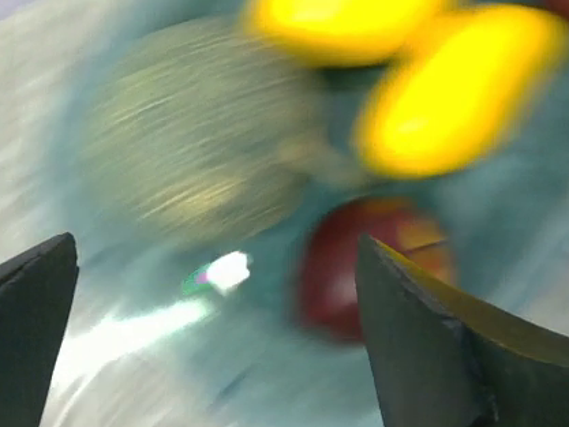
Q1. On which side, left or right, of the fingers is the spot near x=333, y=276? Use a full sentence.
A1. The spot near x=333, y=276 is positioned to the gripper's right.

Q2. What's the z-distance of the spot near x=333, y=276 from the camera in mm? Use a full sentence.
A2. The distance from the camera to the spot near x=333, y=276 is 276 mm.

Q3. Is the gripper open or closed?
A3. Open

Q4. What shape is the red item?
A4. The red item is roundish.

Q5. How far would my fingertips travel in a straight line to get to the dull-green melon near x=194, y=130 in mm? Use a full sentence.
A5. Distance from the claw tips to the dull-green melon near x=194, y=130 is estimated at 107 mm.

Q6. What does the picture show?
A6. A blurry close-up shows a dull-green melon-like item, yellow items and a red apple-like item on a bluish surface, with dark gripper fingers at the edges.

